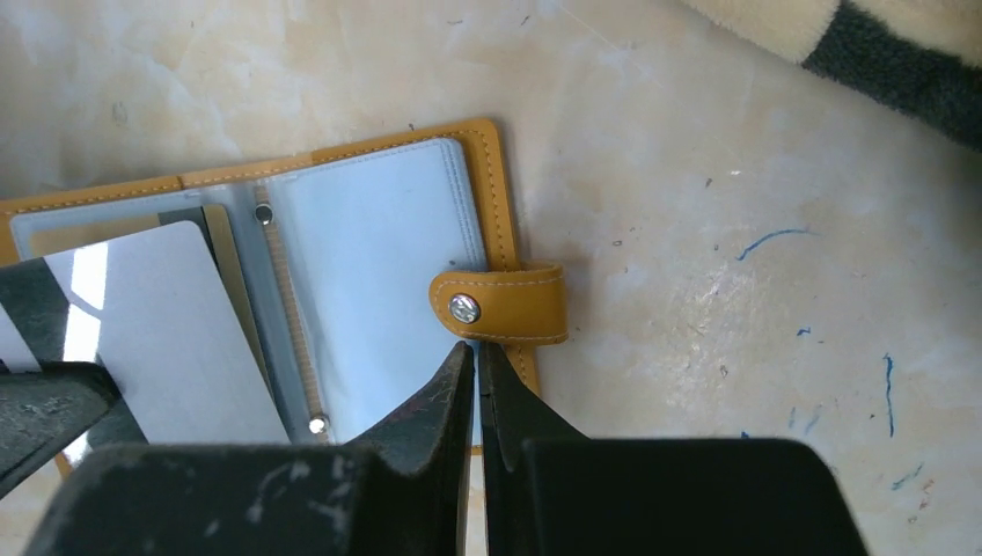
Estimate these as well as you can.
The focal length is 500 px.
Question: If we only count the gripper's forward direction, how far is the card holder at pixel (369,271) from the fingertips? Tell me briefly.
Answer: 1.9 centimetres from the fingertips.

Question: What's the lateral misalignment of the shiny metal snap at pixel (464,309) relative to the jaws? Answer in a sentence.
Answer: I'd say 0.3 centimetres to the left.

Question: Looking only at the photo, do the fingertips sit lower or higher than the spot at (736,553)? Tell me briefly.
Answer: The fingertips are higher in the photo.

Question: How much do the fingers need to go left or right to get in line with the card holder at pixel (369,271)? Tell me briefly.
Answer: 3.2 centimetres to the left, more or less.

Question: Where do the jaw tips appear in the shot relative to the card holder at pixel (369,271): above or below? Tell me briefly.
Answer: In the shot, the jaw tips are below the card holder at pixel (369,271).

